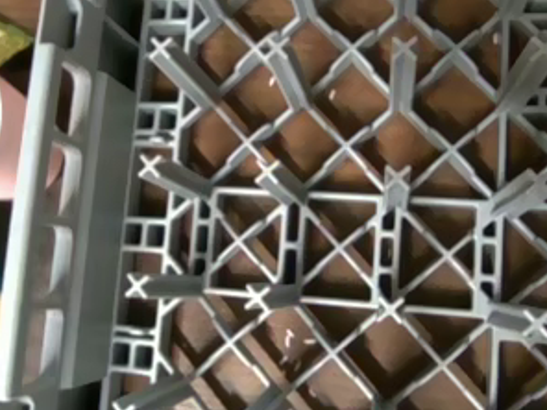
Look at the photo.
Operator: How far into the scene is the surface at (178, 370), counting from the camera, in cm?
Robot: About 33.2 centimeters
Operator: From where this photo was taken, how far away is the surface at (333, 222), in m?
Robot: About 0.324 meters
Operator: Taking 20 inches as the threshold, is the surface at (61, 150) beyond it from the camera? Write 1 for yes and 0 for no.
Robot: 0
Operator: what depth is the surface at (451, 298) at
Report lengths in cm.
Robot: About 30.8 centimeters
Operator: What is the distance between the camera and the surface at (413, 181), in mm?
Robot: About 321 millimeters
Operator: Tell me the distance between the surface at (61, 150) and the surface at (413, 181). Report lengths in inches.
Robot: About 7.2 inches
